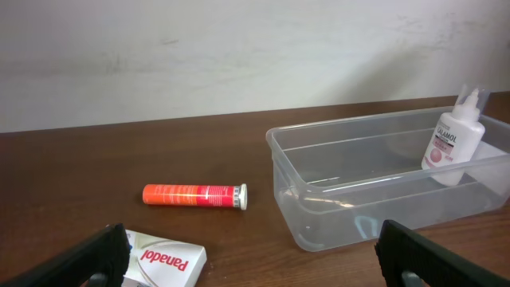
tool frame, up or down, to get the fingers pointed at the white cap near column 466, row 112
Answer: Shift down.
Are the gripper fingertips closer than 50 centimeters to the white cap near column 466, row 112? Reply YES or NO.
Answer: YES
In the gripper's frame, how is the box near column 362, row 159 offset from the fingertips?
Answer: Move the gripper 16 centimeters to the right, 12 centimeters down and 27 centimeters forward.
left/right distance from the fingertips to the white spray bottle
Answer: Around 28 centimeters to the right.
